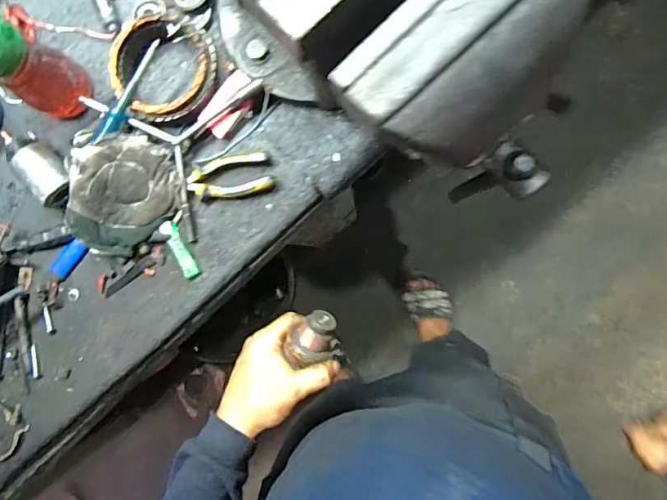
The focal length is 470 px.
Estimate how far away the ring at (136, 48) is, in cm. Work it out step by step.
Opposite edges: (107, 69), (217, 69)
Physical size ≈ 13.7 cm
Size in the image = 217 − 107 = 110 px
Depth = focal length × physical size ÷ size in the image = 470 × 13.7 ÷ 110 = 58.5 cm
